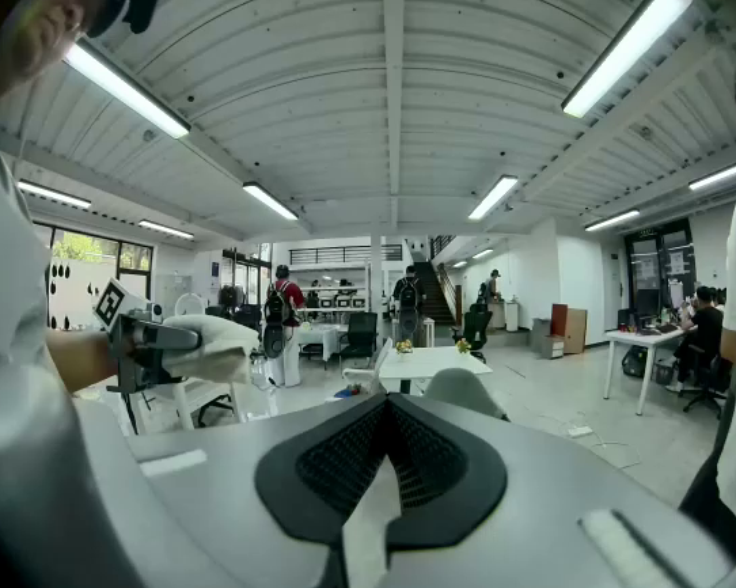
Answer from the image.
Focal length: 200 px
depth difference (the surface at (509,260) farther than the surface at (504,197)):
1.95 m
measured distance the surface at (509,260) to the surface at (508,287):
0.76 m
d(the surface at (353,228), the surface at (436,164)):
2.52 m
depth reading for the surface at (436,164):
2.26 m
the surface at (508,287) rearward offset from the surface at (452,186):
2.17 m
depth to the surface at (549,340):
2.85 m
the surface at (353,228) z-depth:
4.48 m
